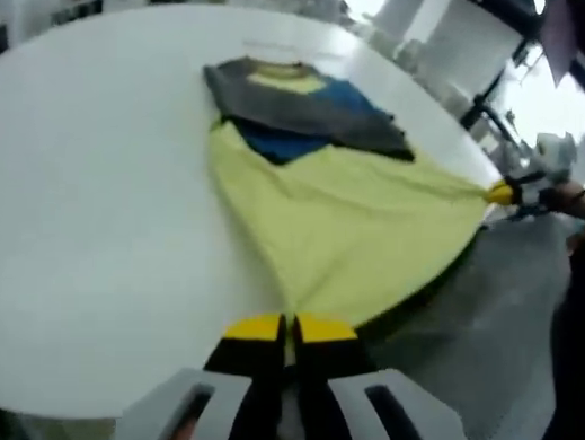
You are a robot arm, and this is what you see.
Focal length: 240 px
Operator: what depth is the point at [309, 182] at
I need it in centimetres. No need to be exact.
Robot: Roughly 24 centimetres from the viewpoint.
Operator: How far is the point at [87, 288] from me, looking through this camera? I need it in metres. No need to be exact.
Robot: I'd say 0.13 metres.
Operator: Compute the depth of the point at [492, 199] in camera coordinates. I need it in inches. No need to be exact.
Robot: The depth is 11 inches.
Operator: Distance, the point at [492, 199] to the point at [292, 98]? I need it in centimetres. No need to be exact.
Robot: About 36 centimetres.
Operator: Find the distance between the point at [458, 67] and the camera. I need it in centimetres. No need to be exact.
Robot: Maybe 292 centimetres.
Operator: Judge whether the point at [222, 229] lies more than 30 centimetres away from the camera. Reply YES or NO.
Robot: NO.
